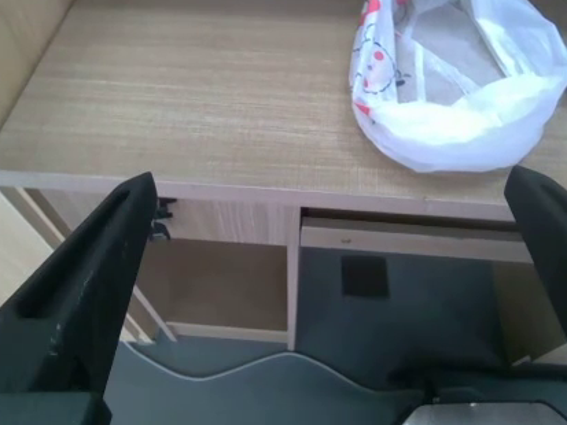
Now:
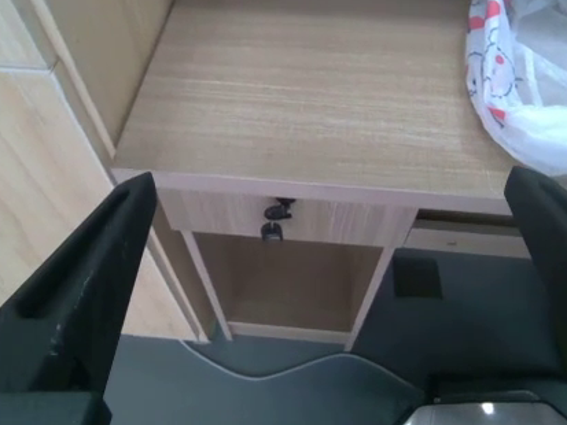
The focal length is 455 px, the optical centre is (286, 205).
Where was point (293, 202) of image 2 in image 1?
[172, 201]
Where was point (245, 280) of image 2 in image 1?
[185, 280]
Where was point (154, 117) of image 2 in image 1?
[33, 117]
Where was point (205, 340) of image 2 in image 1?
[148, 341]
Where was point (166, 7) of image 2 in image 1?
[63, 7]
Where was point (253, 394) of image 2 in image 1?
[195, 394]
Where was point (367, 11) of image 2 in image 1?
[267, 9]
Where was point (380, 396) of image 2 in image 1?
[323, 395]
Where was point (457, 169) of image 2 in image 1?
[330, 166]
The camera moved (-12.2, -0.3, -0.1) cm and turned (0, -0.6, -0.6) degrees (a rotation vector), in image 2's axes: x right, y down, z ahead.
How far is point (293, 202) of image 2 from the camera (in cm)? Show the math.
Match in image 1: (172, 201)
Lens distortion: small
Without the rotation = (172, 201) rotated by (0, 0.6, 0.6) degrees = (177, 200)
Disparity in x = 177 - 293 = -116 px
Pixels from centre = 177 - 286 = -109 px
Depth = (focal length · move right - pixels from centre · move ahead) / disparity = (455 · (-12.2) - (-109) · (-0.1)) / (-116) = (-5551 - 10.9) / (-116) = -5561.9 / (-116) = 47.9 cm
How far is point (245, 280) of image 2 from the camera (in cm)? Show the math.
Match in image 1: (185, 280)
Lens distortion: small
Without the rotation = (185, 280) rotated by (0, 0.6, 0.6) degrees = (189, 279)
Disparity in x = 189 - 245 = -56 px
Pixels from centre = 189 - 286 = -97 px
Depth = (focal length · move right - pixels from centre · move ahead) / disparity = (455 · (-12.2) - (-97) · (-0.1)) / (-56) = (-5551 - 9.7) / (-56) = -5560.7 / (-56) = 99.3 cm
